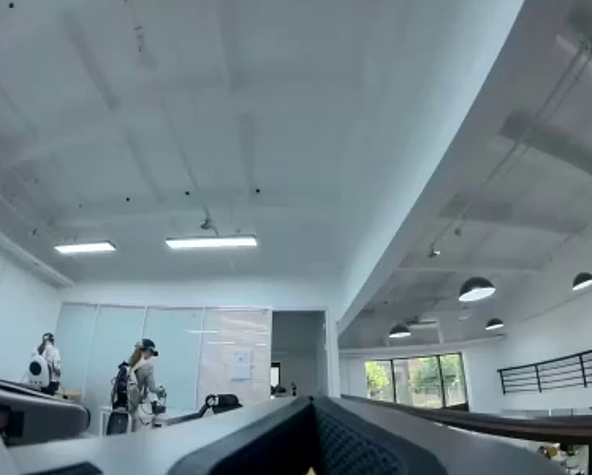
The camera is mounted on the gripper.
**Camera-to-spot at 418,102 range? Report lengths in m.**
Around 1.33 meters.

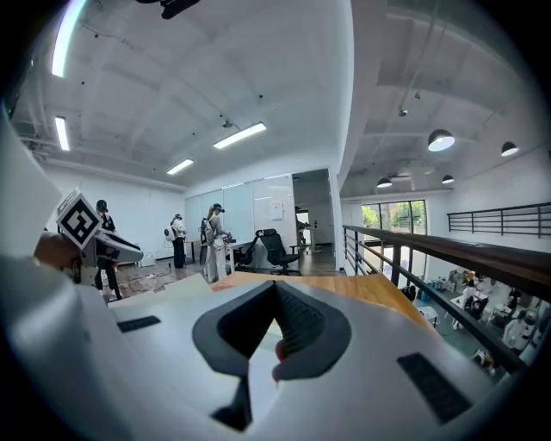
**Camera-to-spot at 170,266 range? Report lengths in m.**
Around 3.15 meters.

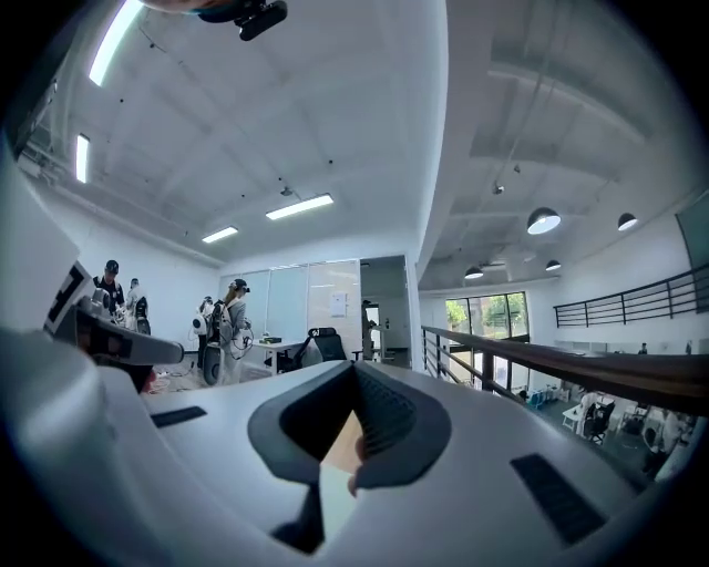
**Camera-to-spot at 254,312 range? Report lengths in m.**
Around 3.52 meters.

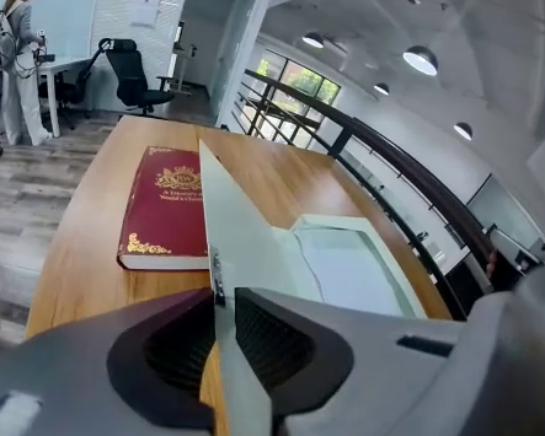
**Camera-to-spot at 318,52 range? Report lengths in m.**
Around 4.14 meters.

